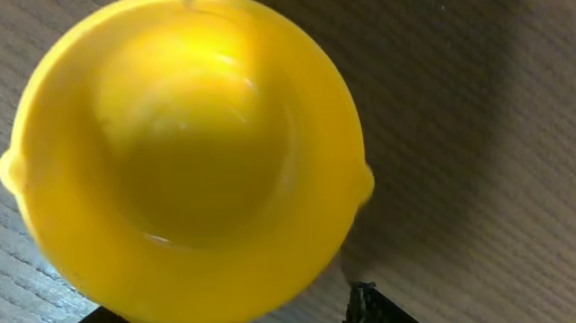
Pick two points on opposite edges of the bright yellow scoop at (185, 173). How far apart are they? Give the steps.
Real size ~ 7.0 cm
Edges: (65, 276), (326, 54)
Size in pixels = sqrt((326 - 65)**2 + (276 - 54)**2) = 343 px
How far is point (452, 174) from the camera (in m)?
0.10
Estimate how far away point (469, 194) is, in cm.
10.6
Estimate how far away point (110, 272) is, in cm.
8.1
